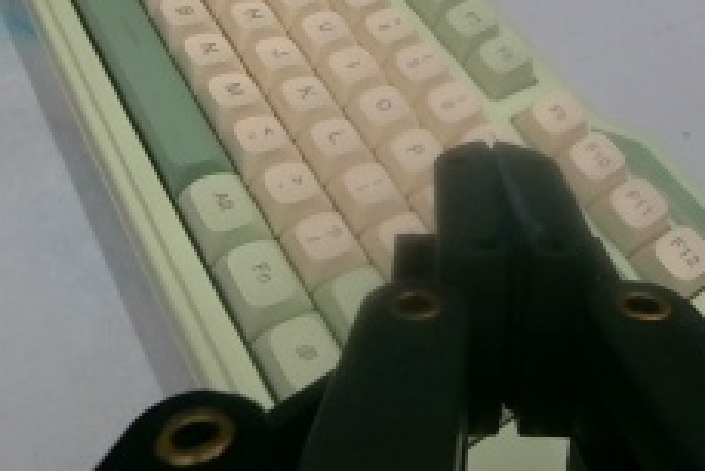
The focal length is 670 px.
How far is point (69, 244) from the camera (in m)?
0.187
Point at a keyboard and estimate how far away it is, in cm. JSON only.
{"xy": [284, 50], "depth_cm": 21.0}
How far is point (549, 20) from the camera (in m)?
0.304
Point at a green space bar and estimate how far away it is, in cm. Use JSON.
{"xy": [186, 152], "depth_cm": 18.2}
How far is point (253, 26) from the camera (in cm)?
21.4
